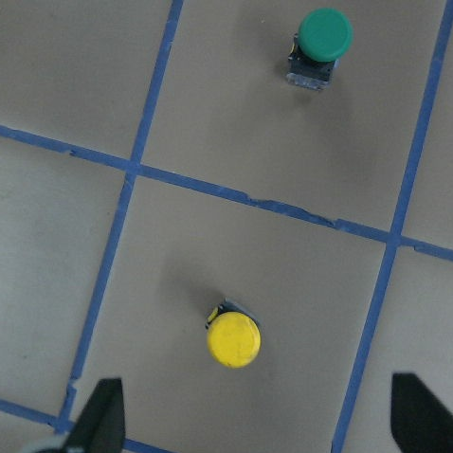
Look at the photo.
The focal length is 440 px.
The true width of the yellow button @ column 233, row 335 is 4 centimeters.
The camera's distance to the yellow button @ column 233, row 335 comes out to 31 centimeters.
